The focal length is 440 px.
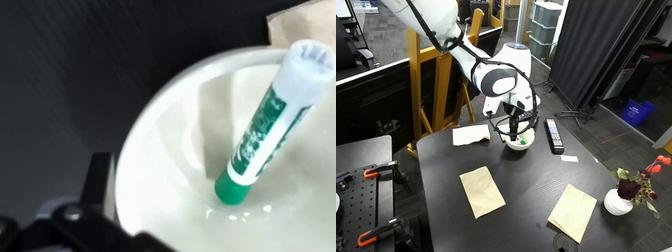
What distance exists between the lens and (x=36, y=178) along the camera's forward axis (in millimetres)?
262

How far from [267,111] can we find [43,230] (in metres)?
0.10

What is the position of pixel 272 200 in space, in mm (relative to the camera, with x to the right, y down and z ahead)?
(61, 44, 265)

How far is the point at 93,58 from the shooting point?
232 millimetres

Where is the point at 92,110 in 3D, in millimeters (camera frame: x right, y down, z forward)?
(-42, -9, 245)

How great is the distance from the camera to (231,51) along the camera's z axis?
0.19 meters

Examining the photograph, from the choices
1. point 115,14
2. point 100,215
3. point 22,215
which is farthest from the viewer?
point 22,215

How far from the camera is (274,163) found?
262 mm

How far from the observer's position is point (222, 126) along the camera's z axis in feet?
0.80

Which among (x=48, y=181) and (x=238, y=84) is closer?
(x=238, y=84)

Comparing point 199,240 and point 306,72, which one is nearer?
point 306,72

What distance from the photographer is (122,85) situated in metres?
0.24

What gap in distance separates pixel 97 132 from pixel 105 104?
18mm

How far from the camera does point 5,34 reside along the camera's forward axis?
223 millimetres

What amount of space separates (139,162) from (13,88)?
8.5cm

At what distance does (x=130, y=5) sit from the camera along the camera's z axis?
0.22m

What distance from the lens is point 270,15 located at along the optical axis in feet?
0.75

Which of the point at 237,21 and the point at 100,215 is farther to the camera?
the point at 237,21

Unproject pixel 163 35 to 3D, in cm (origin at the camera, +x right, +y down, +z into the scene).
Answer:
(-0.3, -4.7, 23.0)

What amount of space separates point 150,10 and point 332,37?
96 millimetres

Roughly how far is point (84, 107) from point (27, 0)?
0.06 metres

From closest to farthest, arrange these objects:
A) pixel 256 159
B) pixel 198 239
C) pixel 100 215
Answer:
pixel 100 215 < pixel 256 159 < pixel 198 239
